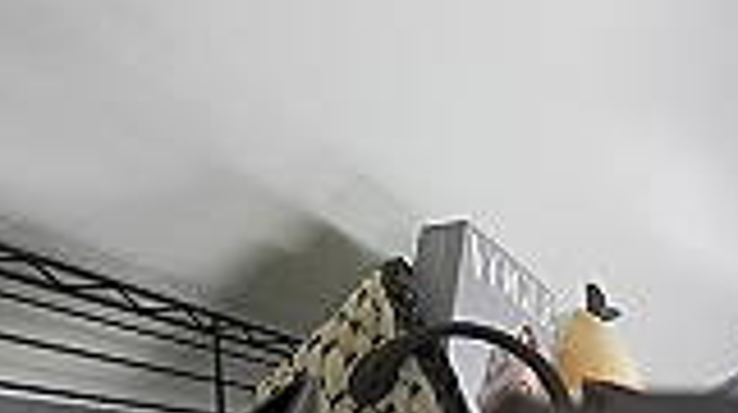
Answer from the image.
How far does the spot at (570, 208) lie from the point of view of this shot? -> roughly 565 mm
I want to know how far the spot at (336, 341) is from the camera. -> roughly 284 mm
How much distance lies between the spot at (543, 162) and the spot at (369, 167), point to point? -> roughly 226 mm
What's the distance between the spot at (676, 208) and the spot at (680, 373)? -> roughly 754 mm
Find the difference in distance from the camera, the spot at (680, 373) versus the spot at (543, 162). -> roughly 614 mm
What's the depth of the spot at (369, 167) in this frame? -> roughly 422 mm
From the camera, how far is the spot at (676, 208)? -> roughly 648 mm
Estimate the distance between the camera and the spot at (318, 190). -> roughly 414 mm
